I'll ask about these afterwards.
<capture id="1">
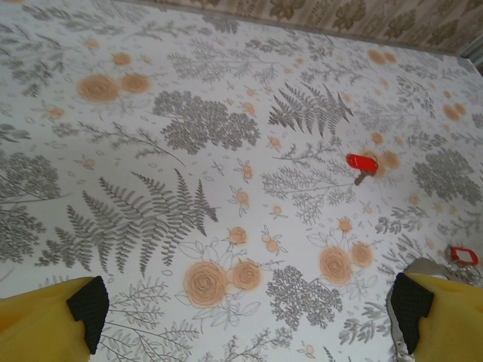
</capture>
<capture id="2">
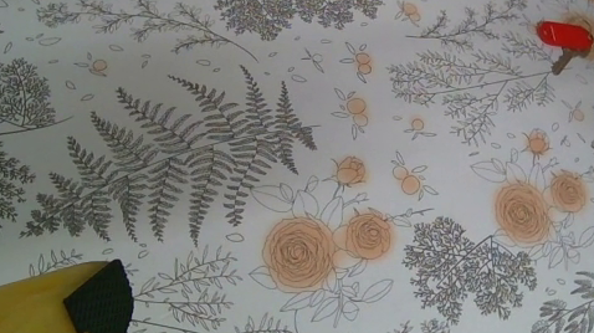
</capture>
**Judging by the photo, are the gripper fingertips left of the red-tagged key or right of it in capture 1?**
left

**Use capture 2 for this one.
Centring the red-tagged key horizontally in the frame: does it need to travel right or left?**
left

